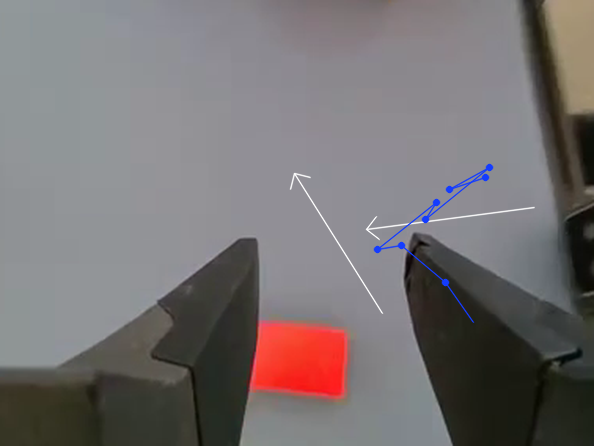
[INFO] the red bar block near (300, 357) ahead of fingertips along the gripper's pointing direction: 11 centimetres
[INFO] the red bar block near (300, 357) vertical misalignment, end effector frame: Down by 12 centimetres
